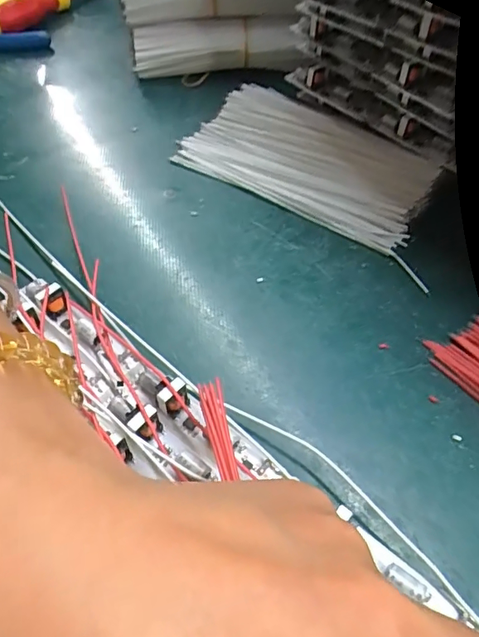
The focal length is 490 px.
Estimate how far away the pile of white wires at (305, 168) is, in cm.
27.9
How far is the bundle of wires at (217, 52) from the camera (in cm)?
32.5
